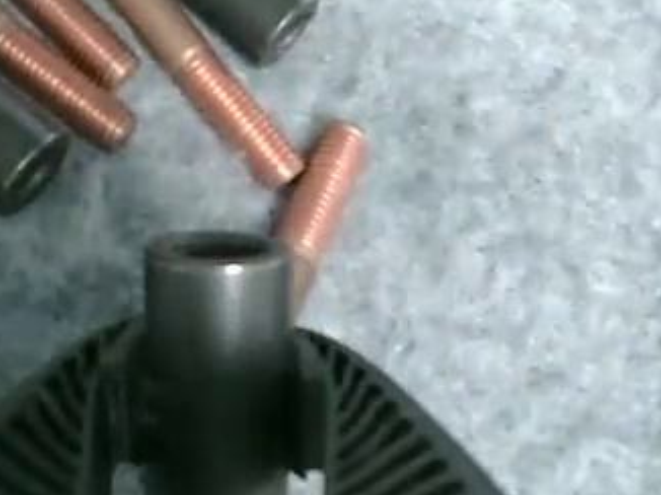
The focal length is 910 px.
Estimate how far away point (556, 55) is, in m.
0.191
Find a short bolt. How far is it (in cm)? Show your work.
Pixel: (315, 203)
Edge pixels: (283, 201), (337, 224)
Apparent size = sqrt((337 - 283)^2 + (224 - 201)^2) = 59 px
Real size: about 1.0 cm
Distance from the camera = focal length * real size / apparent size = 910 * 1.0 / 59 = 15.4 cm
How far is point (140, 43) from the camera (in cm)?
17.2
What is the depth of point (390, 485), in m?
0.096
